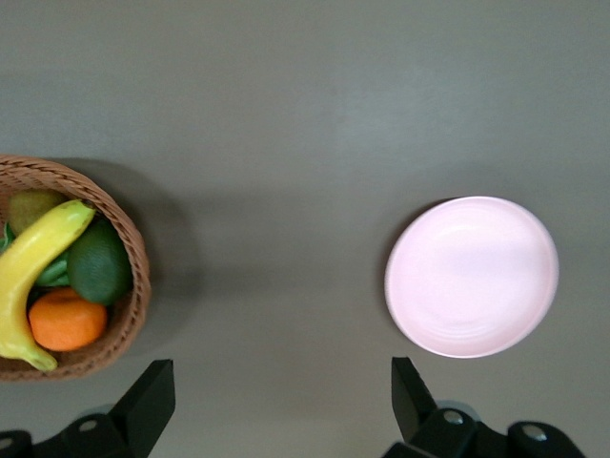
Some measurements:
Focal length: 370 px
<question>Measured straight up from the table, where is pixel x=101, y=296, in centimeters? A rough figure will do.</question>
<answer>7 cm</answer>
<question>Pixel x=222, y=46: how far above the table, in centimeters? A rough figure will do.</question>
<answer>0 cm</answer>
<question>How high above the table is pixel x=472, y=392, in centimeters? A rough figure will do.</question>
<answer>0 cm</answer>
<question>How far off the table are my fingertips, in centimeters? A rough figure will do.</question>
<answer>28 cm</answer>
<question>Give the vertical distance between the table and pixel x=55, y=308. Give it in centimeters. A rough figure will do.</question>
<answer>7 cm</answer>
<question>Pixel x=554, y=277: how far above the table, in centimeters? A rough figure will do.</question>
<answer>2 cm</answer>
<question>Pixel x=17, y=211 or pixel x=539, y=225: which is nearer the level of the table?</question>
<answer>Pixel x=539, y=225</answer>
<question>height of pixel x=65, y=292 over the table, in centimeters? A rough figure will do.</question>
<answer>5 cm</answer>
